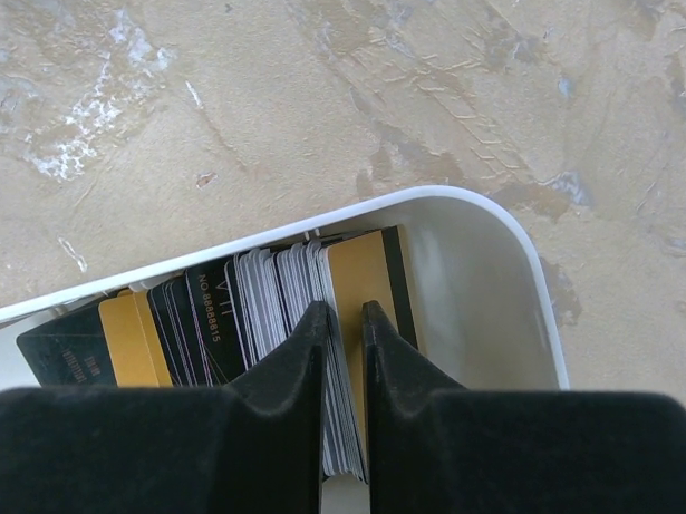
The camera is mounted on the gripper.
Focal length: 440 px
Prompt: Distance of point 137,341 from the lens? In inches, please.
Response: 6.4 in or so.

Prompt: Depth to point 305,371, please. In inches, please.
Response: 3.4 in, roughly.

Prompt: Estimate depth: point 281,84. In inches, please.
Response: It's 7.5 in away.

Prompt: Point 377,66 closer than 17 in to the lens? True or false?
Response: true

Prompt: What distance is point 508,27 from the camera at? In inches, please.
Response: 7.8 in or so.

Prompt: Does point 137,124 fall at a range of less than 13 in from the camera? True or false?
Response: true

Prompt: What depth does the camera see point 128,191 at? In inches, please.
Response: Roughly 7.3 in from the viewpoint.

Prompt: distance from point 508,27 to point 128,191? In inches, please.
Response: I get 7.2 in.

